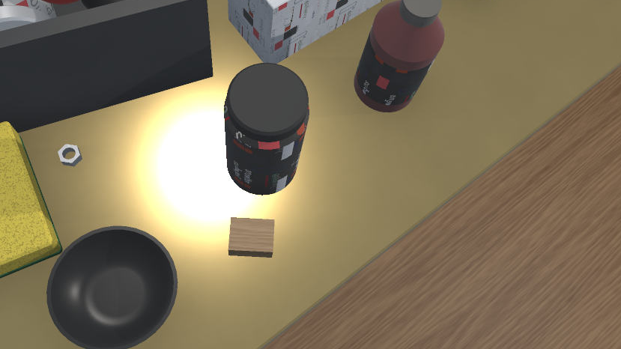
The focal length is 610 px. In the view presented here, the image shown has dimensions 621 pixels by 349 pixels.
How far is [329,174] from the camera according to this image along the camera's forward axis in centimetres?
54.0

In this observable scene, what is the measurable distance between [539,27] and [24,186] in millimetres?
507

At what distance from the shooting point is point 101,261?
0.487m

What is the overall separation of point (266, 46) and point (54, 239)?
0.239m

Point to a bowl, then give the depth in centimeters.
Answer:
[111, 288], 48.2 centimeters

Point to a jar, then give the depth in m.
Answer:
(264,127), 0.410 m

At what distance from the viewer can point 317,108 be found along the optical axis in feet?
1.843

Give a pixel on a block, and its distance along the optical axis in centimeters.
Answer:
(251, 237), 49.2 centimeters

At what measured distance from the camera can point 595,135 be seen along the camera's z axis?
1.684m

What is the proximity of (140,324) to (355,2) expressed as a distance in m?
0.344

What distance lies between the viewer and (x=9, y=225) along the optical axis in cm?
46.4

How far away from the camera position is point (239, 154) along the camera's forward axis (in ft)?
1.483

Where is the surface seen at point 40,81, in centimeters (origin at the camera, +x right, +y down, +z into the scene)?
(-20.7, -7.1, 46.8)

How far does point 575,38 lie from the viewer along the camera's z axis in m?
0.623

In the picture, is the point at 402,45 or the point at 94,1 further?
the point at 94,1

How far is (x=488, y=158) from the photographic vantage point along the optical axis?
0.563 meters

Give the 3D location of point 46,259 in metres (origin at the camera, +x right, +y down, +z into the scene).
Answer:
(-0.211, 0.068, 0.488)

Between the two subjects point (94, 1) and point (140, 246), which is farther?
point (94, 1)

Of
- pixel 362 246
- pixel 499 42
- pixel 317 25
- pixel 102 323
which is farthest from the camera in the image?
pixel 499 42

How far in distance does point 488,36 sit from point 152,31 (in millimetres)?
335

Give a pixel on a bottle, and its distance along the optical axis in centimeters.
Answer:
(400, 50), 48.0 centimeters
